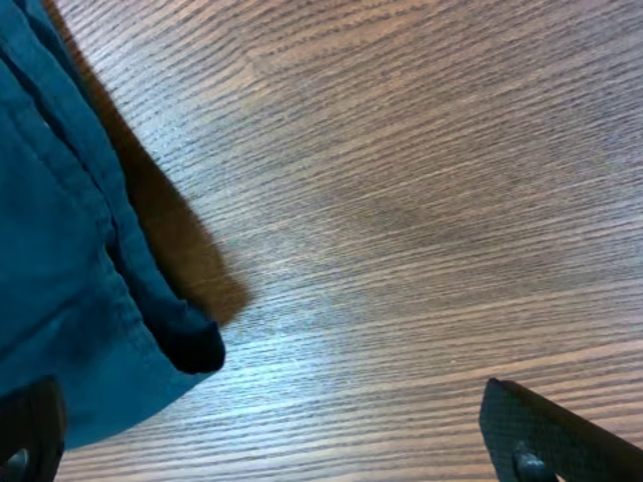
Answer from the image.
closer to camera (pixel (219, 315) vs pixel (66, 71))	pixel (66, 71)
closer to camera (pixel (27, 137) vs pixel (397, 415))	pixel (27, 137)
pixel (169, 429) z distance from camera	0.215 meters
pixel (492, 186) depth estimate	0.138 meters
sensor-to-pixel (540, 372) distance	0.162 meters
